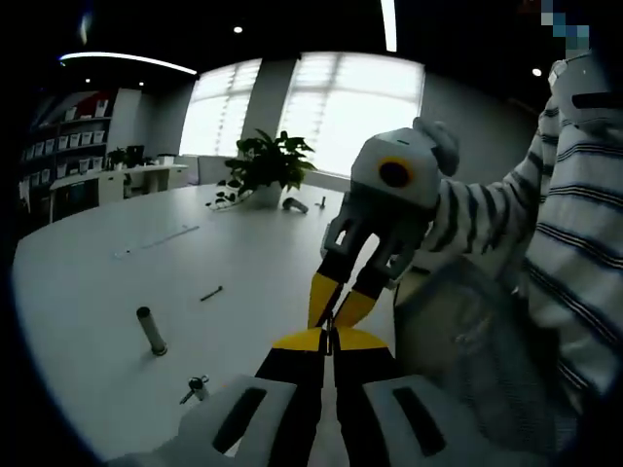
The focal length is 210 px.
Depth-wise, pixel (x=174, y=125) or pixel (x=309, y=230): which comes first?
(A) pixel (x=174, y=125)
(B) pixel (x=309, y=230)
(B) pixel (x=309, y=230)
What is the depth value of pixel (x=250, y=82)?
(A) 774.1 cm
(B) 253.6 cm
(C) 443.1 cm
(B) 253.6 cm
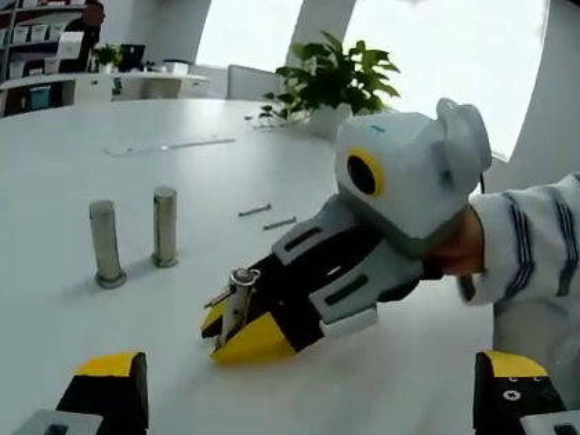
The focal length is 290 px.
Depth-wise, pixel (x=358, y=300) or pixel (x=278, y=124): which comes first?
(A) pixel (x=358, y=300)
(B) pixel (x=278, y=124)
(A) pixel (x=358, y=300)
What is the depth value of pixel (x=358, y=414)?
(A) 32.5 cm
(B) 152.2 cm
(C) 15.0 cm
(D) 70.3 cm
(C) 15.0 cm
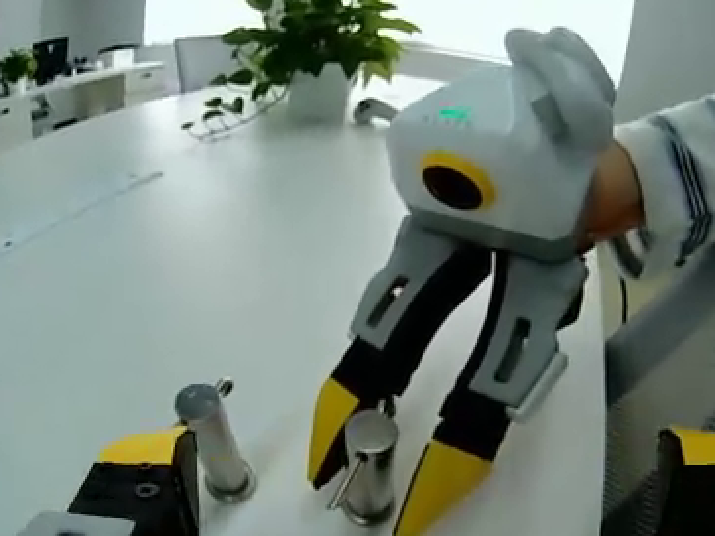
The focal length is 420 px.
Depth-wise, pixel (x=217, y=107) or pixel (x=286, y=485): which comes first?
(A) pixel (x=286, y=485)
(B) pixel (x=217, y=107)
(A) pixel (x=286, y=485)
What is the depth value of pixel (x=479, y=353)?
(A) 15.8 cm
(B) 27.7 cm
(C) 84.5 cm
(D) 48.4 cm
(A) 15.8 cm
